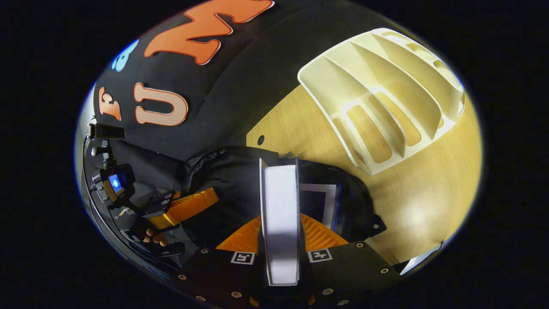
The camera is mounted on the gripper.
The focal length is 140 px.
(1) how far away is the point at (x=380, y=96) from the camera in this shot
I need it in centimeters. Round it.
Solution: 24 centimeters
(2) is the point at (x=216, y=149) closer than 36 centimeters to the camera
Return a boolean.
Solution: true
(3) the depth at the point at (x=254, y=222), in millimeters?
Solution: 123 millimeters
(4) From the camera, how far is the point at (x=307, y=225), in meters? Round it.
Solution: 0.11 meters
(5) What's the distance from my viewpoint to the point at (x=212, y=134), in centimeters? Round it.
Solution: 71 centimeters
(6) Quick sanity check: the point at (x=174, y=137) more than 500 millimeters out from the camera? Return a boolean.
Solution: true
